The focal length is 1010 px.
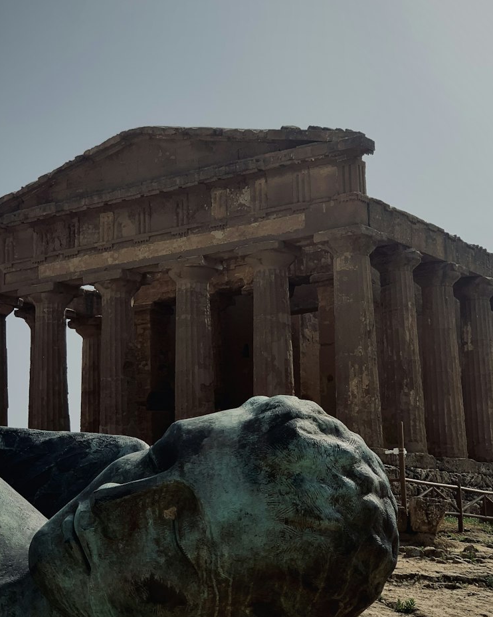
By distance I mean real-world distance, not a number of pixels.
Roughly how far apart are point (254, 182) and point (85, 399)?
10089mm

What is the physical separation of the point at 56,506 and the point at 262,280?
19.9m

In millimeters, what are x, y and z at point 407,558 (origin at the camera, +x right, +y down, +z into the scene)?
(1901, 2941, 11791)

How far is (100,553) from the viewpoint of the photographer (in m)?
1.63

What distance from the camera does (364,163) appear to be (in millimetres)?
21365

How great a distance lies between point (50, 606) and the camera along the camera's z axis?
1695mm

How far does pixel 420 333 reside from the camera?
24.7 m

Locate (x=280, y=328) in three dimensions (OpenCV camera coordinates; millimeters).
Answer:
(729, 427, 21883)

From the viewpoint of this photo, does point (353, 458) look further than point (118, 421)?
No

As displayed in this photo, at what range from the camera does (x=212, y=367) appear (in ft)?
77.3

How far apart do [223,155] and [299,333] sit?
21.8ft

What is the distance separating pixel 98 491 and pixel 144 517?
0.10m

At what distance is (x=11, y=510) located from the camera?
74.4 inches

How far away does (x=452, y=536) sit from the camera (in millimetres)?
14266

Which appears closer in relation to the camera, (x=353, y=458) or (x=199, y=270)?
(x=353, y=458)

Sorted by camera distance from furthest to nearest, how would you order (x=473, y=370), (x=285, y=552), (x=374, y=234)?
(x=473, y=370) → (x=374, y=234) → (x=285, y=552)

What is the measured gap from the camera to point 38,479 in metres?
2.36

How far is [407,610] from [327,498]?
820cm

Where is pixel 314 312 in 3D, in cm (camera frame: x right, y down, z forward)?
(185, 10, 2733)

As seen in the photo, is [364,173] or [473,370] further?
[473,370]

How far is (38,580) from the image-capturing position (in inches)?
66.4

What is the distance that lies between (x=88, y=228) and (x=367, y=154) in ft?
25.3

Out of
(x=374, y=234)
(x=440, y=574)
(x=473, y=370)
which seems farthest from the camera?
(x=473, y=370)
